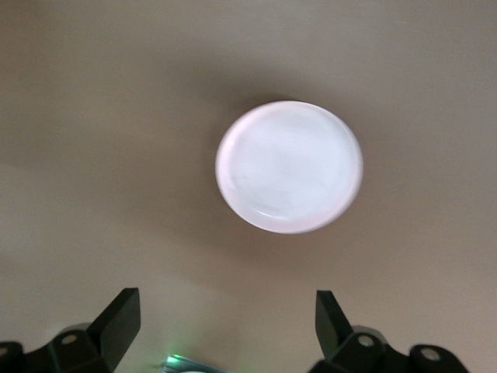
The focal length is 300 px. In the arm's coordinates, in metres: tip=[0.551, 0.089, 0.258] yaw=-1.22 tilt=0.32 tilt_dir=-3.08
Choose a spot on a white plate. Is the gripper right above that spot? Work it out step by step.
White plate: at (289, 161)
Spot straight below the gripper: (258, 152)
Gap right in the image ≈ 0.042 m
Gap up in the image ≈ -0.013 m
Image right, in the arm's axes = (cos(yaw), sin(yaw)) = (cos(-1.22), sin(-1.22)) = (0.344, -0.939)
Image up, in the arm's axes = (-sin(yaw), cos(yaw)) = (0.939, 0.344)
Move = gap right · image right + gap up · image up = 0.042 · (0.344, -0.939) + (-0.013) · (0.939, 0.344) = (0.002, -0.044) m
Goal = tip + move = (0.551, 0.089) + (0.002, -0.044) = (0.553, 0.045) m
Distance to move = √(0.002² + (-0.044)²) = 0.044 m
Lined up (within 0.02 m)? 0.044 ≥ 0.02, so no
